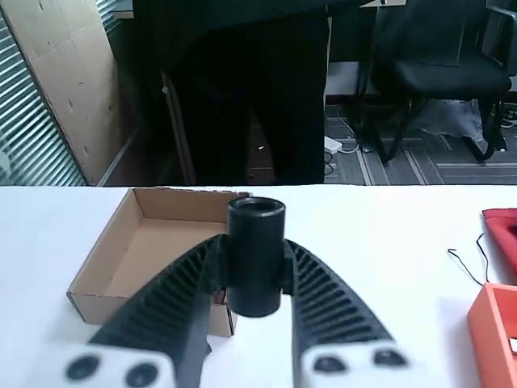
Input: Planning a pinch grasp on the upright black sleeve: how wide is it (cm)? Format: JSON
Output: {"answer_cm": 2.0}
Input: How long is the upright black sleeve in reality (cm)? Format: JSON
Output: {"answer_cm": 4.3}
